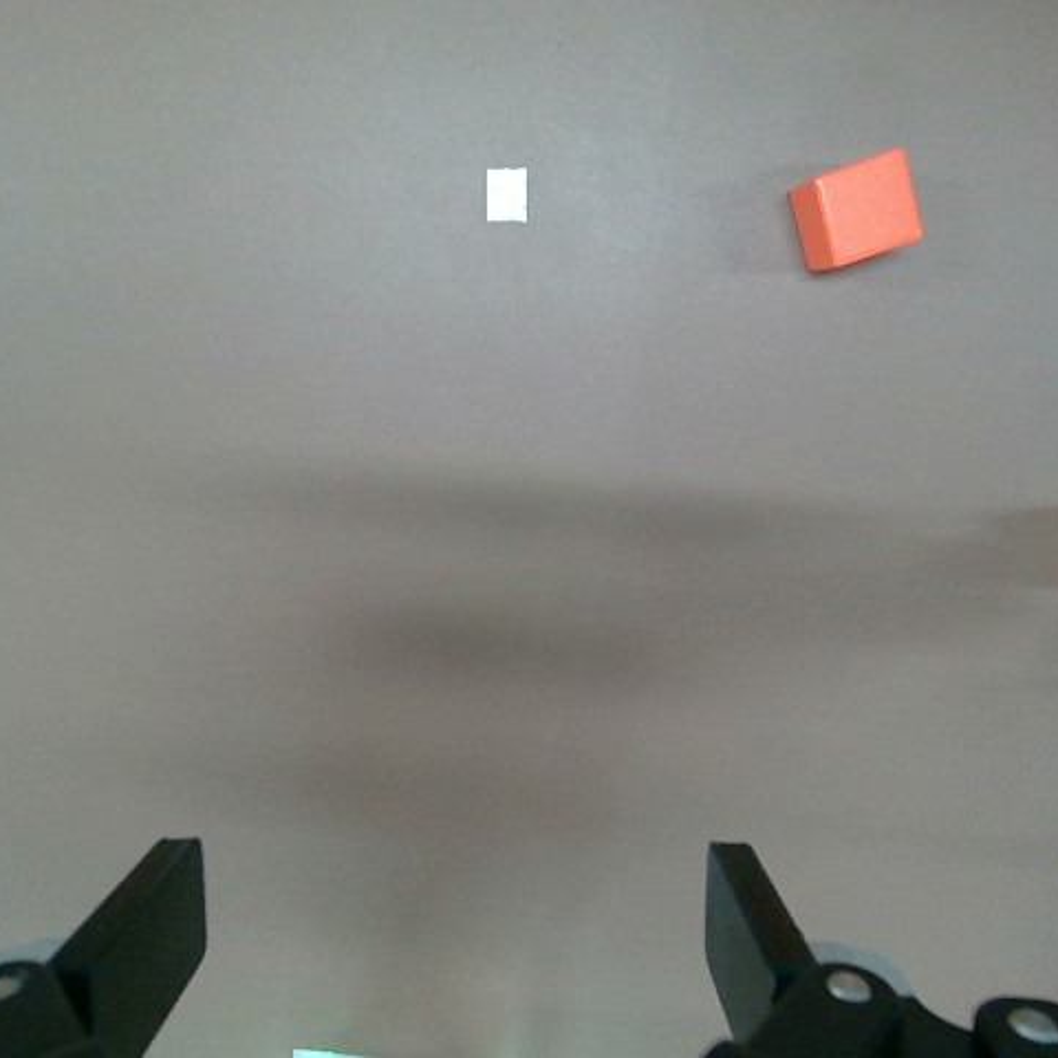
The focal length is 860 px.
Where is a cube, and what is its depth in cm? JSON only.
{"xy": [854, 210], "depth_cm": 45.8}
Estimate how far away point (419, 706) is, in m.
0.588
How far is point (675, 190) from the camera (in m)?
0.502
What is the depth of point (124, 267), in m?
0.519
